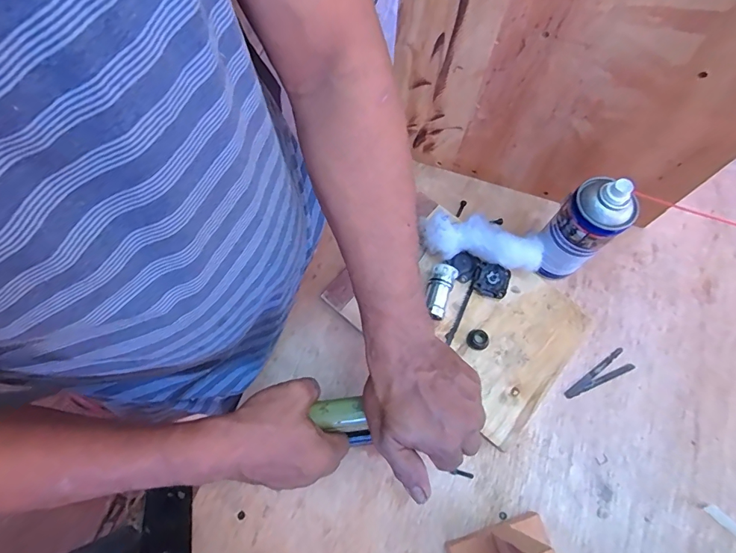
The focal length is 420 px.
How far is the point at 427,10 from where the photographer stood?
0.410 metres

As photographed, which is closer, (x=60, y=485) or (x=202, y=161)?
(x=202, y=161)

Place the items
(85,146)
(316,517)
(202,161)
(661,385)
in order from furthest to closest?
(661,385) → (316,517) → (202,161) → (85,146)

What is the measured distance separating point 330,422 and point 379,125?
25.6 cm

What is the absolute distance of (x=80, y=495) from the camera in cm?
28.2

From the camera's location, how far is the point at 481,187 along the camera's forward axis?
0.604m

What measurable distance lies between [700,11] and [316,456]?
0.475m

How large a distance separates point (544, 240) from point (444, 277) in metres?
0.126

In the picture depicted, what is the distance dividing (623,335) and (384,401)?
36.1 centimetres

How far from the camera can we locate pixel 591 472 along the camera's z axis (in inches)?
18.55

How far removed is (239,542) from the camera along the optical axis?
43.7cm

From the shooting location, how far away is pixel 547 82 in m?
0.435

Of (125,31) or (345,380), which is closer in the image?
(125,31)

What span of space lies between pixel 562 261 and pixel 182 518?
50.5 centimetres

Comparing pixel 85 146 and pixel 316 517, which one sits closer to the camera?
pixel 85 146

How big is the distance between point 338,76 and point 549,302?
1.306ft

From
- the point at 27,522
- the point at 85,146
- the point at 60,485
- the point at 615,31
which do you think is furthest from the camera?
the point at 27,522

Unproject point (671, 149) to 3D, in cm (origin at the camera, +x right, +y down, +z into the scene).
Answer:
(32.9, -13.7, 45.5)

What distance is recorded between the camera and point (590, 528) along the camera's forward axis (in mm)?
452

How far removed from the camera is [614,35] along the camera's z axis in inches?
14.59

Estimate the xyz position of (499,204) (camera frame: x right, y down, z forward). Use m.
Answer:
(0.187, -0.102, 0.597)

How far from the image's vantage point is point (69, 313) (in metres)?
0.218

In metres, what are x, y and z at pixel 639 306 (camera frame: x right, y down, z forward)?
(0.348, 0.038, 0.539)
